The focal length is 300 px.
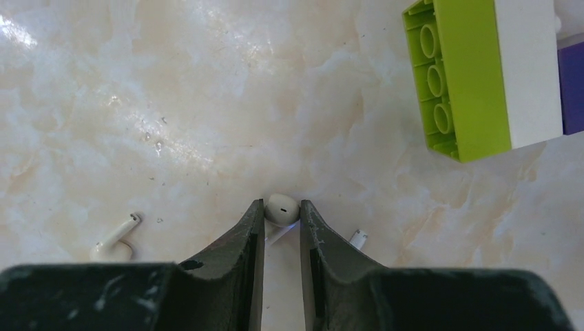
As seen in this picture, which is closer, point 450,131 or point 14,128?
point 450,131

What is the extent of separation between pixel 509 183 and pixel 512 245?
35mm

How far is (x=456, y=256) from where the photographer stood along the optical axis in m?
0.158

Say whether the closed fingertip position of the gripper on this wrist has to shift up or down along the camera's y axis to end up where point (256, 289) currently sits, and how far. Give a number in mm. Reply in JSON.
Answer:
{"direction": "down", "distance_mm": 28}

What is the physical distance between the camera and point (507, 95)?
107 millimetres

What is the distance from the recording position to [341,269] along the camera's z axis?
0.235 feet

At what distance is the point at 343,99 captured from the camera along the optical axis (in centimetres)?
14.0

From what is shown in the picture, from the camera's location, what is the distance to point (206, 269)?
0.069m

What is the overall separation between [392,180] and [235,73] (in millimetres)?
92

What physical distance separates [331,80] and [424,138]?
0.174ft

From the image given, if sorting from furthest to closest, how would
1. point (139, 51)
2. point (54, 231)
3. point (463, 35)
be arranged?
1. point (54, 231)
2. point (139, 51)
3. point (463, 35)

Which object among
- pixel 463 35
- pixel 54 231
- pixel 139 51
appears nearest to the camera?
pixel 463 35

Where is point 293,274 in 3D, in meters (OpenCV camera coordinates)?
(0.001, 0.058, 0.162)

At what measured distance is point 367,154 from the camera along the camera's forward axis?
0.478 feet

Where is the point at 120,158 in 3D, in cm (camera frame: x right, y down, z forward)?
(-8.6, -0.5, 14.8)

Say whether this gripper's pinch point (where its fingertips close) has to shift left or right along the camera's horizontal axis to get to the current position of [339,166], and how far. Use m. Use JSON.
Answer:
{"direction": "right", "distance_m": 0.027}

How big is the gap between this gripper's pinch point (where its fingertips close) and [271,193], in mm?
10

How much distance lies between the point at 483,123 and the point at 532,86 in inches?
0.79

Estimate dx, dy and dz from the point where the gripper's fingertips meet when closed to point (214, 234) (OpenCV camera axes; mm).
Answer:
(-37, 15, 8)

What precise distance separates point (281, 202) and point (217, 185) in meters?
0.033

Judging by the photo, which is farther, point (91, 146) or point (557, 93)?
point (91, 146)

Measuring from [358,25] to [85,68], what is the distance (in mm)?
128

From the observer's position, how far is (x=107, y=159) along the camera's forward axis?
0.148m

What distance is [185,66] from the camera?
137 mm

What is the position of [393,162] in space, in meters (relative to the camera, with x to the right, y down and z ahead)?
(0.050, -0.003, 0.147)

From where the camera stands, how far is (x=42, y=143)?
14.7cm

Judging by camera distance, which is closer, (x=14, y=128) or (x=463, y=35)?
(x=463, y=35)
